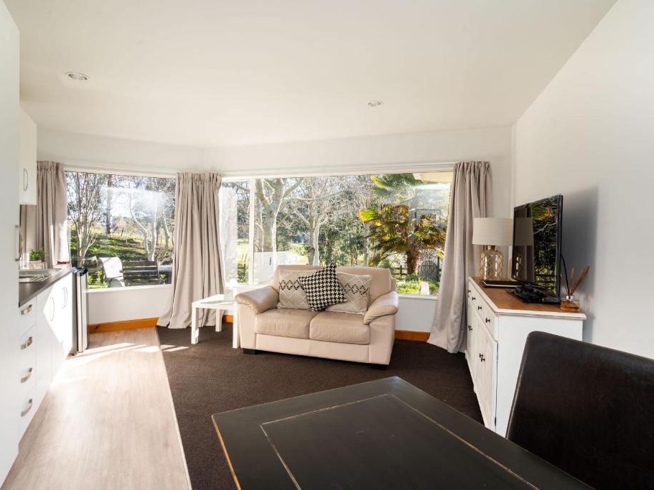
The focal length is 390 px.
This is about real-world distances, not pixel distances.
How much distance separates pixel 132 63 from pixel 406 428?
9.43ft

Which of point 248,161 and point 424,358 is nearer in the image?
point 424,358

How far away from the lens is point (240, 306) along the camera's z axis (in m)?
3.97

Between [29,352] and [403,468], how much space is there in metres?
2.47

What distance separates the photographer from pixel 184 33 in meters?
2.28

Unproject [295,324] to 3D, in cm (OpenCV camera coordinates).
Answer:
(-31, 77, 372)

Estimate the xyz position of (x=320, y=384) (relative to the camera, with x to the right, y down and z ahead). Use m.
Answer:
(-0.06, 1.16, 3.22)

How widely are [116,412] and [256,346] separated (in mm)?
1427

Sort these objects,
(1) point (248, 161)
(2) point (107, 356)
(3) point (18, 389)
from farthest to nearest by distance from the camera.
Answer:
(1) point (248, 161)
(2) point (107, 356)
(3) point (18, 389)

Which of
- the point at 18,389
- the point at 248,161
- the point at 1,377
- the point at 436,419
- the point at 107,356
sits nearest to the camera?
the point at 436,419

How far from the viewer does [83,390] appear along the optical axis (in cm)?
304

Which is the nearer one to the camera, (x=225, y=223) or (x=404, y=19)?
(x=404, y=19)

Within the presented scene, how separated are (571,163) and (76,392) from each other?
13.1ft

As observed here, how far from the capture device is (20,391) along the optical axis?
2.09 m

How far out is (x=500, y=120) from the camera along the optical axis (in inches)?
157

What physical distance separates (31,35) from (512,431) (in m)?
3.17

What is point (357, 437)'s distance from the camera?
3.33 feet

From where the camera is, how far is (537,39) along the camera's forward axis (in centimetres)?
234

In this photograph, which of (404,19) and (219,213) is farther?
(219,213)

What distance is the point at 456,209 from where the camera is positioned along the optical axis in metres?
4.30

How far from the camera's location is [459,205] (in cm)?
429

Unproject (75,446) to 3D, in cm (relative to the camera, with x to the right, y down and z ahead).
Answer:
(-150, 120, 227)

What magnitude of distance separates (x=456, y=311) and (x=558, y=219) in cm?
213
